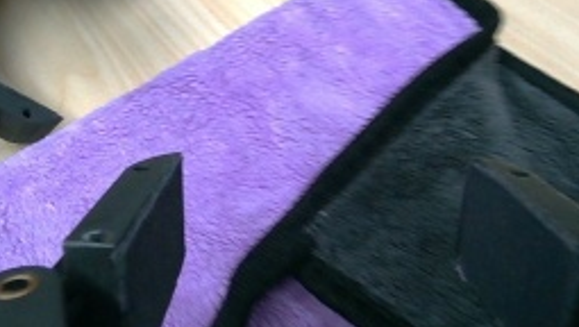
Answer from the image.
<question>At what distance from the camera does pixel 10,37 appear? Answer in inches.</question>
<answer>8.8 inches</answer>
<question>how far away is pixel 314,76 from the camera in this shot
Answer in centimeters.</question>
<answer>18.8 centimeters</answer>
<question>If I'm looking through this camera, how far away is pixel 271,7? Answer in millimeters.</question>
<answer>226 millimeters</answer>
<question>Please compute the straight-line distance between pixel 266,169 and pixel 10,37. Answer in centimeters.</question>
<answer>14.8 centimeters</answer>
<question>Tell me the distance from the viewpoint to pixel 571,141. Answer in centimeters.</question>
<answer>17.7 centimeters</answer>
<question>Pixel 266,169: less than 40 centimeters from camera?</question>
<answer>yep</answer>
